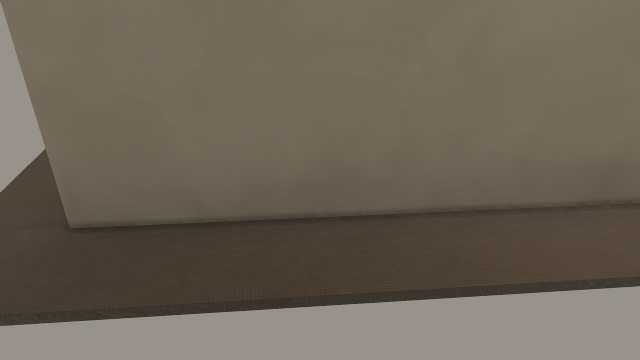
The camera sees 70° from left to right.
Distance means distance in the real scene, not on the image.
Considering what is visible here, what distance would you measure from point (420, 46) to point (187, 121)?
3.090 feet

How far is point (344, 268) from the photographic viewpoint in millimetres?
1743

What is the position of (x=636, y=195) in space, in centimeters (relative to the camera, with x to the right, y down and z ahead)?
(150.9, 7.4, 216.7)

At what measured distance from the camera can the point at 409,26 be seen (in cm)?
168.3

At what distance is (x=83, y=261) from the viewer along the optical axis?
1762 mm

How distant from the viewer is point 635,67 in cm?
185.0

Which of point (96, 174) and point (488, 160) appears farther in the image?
point (488, 160)

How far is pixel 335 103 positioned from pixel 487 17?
0.65 metres

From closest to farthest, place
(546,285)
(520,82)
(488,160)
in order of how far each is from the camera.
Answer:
(546,285)
(520,82)
(488,160)

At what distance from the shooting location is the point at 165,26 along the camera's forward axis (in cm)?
160.1

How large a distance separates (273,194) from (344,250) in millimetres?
396

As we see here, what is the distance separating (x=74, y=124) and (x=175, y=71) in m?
0.45

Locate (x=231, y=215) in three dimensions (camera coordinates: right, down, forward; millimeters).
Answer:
(-390, 156, 2001)

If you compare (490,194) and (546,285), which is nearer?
(546,285)

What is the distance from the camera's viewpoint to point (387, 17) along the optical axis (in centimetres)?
166.0

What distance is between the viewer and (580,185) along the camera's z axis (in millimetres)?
2107

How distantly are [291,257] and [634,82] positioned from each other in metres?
1.58

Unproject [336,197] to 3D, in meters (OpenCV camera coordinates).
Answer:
(0.073, 0.077, 2.009)

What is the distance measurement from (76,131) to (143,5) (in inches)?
22.15

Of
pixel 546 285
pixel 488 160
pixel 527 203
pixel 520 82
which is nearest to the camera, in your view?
pixel 546 285

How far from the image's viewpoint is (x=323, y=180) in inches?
77.23

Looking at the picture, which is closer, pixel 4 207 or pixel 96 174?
pixel 96 174

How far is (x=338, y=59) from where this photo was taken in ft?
5.63
